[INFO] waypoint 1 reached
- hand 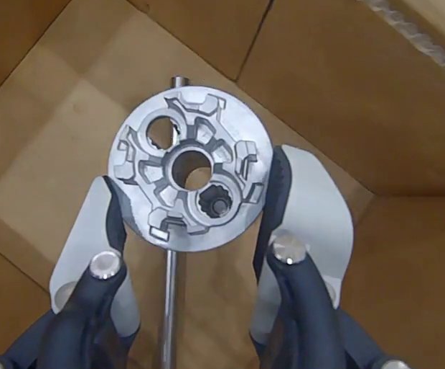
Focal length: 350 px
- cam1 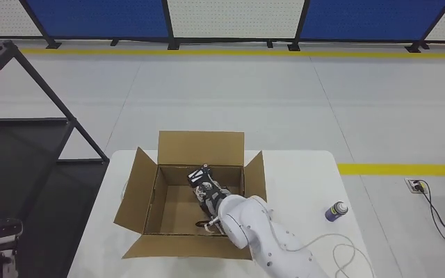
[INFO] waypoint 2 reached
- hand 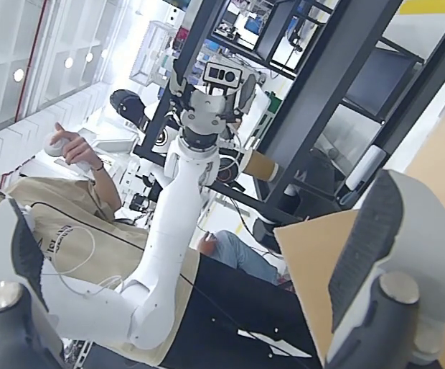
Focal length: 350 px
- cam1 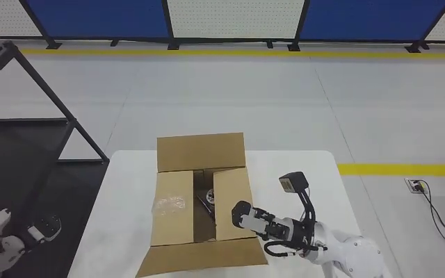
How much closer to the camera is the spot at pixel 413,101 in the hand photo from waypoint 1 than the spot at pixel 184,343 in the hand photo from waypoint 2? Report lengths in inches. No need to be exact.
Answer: 33 in
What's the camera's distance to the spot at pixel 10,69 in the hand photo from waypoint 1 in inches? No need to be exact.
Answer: 10 in
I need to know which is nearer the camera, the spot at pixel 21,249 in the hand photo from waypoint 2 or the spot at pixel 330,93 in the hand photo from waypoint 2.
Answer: the spot at pixel 21,249 in the hand photo from waypoint 2
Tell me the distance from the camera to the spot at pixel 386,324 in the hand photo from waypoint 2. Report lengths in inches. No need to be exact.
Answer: 3 in
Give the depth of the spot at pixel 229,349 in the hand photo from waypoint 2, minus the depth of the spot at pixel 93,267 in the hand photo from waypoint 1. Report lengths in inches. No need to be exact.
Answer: 37 in
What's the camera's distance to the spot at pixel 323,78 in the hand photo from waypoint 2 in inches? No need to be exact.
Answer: 35 in
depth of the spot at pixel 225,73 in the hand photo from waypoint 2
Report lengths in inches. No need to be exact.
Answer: 24 in
